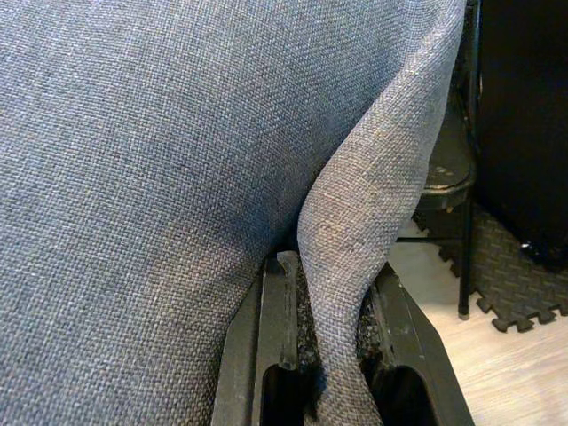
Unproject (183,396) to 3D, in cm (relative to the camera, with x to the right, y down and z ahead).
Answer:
(-1.9, 3.6, 6.9)

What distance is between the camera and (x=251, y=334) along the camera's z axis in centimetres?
6.7

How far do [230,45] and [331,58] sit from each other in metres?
0.03

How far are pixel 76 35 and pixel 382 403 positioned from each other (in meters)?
0.11

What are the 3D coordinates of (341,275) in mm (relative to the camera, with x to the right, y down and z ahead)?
(12, 13, 73)

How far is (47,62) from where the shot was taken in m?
0.08

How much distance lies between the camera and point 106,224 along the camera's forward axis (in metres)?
0.07

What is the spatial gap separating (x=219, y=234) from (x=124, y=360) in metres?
0.03

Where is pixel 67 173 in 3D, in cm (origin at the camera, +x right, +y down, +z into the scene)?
(-4.4, -0.7, 7.3)

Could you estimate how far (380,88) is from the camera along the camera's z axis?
101 millimetres

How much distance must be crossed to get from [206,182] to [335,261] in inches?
1.26

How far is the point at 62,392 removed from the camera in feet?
0.21

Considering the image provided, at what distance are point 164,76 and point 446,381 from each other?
82 mm

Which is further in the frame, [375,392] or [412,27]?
[412,27]

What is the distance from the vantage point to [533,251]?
80.5 cm

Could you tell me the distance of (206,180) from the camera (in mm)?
77

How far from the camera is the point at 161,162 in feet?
0.24

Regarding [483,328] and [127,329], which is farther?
[483,328]

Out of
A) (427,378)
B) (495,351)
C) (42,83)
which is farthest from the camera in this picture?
(495,351)

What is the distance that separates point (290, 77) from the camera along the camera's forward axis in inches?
3.42

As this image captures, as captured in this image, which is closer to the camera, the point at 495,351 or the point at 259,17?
the point at 259,17

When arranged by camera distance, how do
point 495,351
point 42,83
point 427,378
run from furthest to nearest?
point 495,351
point 42,83
point 427,378
